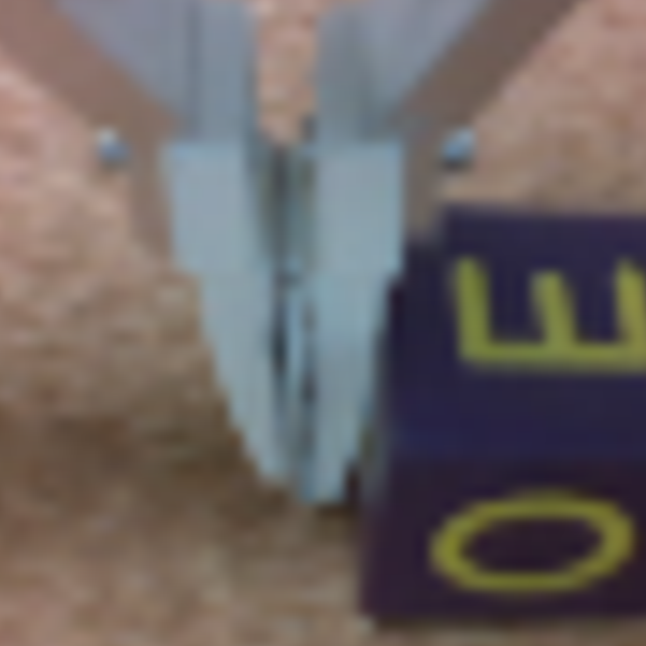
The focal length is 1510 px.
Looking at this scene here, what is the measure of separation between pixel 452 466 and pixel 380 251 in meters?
0.062

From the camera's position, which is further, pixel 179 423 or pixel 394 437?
pixel 179 423

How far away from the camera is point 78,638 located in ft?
0.575

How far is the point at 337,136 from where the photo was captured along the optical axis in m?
0.198

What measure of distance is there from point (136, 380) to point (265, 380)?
0.031 meters

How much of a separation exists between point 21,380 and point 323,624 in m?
0.055

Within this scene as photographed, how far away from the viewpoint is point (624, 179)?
221 mm

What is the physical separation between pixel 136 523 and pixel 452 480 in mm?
52

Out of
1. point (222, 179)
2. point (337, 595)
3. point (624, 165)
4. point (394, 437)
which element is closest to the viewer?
point (394, 437)

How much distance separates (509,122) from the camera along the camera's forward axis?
0.230 metres

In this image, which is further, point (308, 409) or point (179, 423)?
point (308, 409)

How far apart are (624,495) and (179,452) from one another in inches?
2.52

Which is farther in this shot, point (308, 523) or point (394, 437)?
point (308, 523)

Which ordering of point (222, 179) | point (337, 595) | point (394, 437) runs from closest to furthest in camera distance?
point (394, 437) → point (337, 595) → point (222, 179)

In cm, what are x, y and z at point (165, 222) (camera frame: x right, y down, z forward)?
(-2.2, -1.4, 20.9)

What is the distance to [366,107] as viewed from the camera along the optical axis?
196mm

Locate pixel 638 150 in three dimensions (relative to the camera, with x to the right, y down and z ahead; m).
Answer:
(0.047, -0.025, 0.225)

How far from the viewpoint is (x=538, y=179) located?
0.222 metres

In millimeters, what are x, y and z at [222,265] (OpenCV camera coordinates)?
(-14, -8, 211)

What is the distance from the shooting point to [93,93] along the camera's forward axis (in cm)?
19.4

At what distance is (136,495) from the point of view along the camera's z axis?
0.617 ft

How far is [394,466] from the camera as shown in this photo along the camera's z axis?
0.147m

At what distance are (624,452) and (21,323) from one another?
9.4 centimetres
